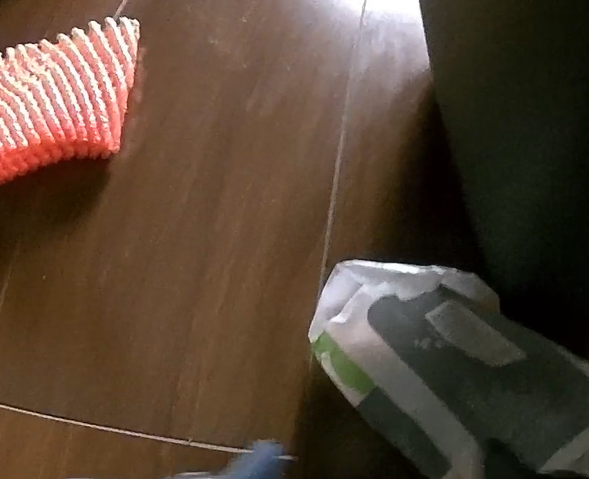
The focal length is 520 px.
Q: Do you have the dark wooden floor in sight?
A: Yes
